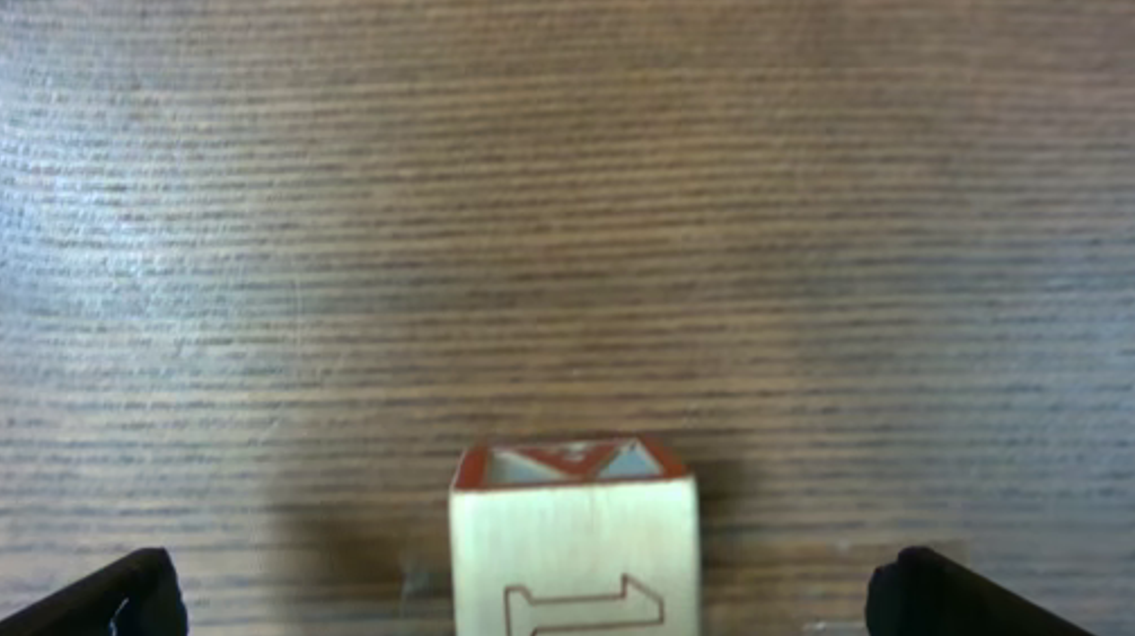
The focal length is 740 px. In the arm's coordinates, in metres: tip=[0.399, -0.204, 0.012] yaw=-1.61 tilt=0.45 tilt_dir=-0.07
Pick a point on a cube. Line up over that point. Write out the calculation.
Cube: pixel (574, 510)
Spot straight below the gripper: (532, 589)
Offset right in the picture: about 0.006 m
Offset up in the picture: about 0.012 m
Picture right, in the arm's axes = (cos(yaw), sin(yaw)) = (cos(-1.61), sin(-1.61)) = (-0.039, -0.999)
Picture up, in the arm's axes = (-sin(yaw), cos(yaw)) = (0.999, -0.039)
Move = offset right * picture right + offset up * picture up = 0.006 * (-0.039, -0.999) + 0.012 * (0.999, -0.039) = (0.012, -0.006) m
Goal = tip + move = (0.399, -0.204) + (0.012, -0.006) = (0.411, -0.210) m
Length of the move = sqrt(0.012^2 + (-0.006)^2) = 0.013 m
Already lined up (within 0.02 m)? 0.013 < 0.02, so yes
